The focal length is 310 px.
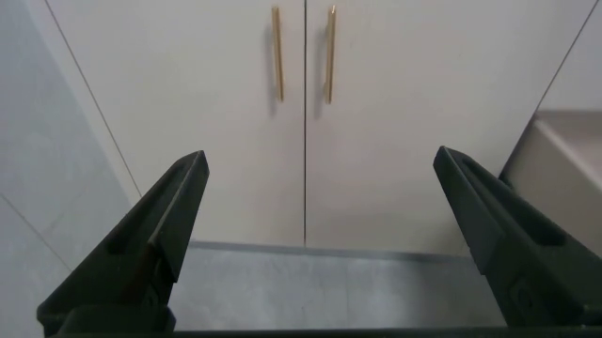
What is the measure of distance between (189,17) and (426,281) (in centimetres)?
83.5

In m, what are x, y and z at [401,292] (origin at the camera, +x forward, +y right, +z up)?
(0.816, 0.273, -0.322)

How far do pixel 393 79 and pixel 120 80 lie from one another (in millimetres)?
466

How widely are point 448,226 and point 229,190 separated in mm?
518

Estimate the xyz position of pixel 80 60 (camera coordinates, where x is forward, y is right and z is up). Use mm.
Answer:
(510, -373, 192)

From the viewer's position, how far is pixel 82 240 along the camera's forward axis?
1.966 feet

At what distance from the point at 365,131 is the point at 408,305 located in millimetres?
510

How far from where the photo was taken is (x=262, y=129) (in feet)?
1.872

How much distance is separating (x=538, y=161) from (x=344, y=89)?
1.181ft

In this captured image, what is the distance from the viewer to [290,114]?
545 millimetres

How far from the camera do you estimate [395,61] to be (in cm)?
46.9

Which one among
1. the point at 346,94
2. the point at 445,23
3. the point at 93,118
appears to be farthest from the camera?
the point at 93,118

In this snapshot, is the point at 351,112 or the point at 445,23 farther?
the point at 351,112

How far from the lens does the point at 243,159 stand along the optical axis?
24.51 inches

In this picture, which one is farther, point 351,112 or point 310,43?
point 351,112

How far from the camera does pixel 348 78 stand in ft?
1.618

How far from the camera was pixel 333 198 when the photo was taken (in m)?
0.681

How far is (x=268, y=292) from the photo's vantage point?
82.0 centimetres

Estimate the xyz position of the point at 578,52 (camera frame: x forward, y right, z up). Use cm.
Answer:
(44.0, 40.9, 17.9)

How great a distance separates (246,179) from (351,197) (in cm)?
23.2

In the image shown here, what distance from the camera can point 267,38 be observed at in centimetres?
46.0

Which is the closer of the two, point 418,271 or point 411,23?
point 411,23

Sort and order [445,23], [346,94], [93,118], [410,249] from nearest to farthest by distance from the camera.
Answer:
[445,23] → [346,94] → [93,118] → [410,249]
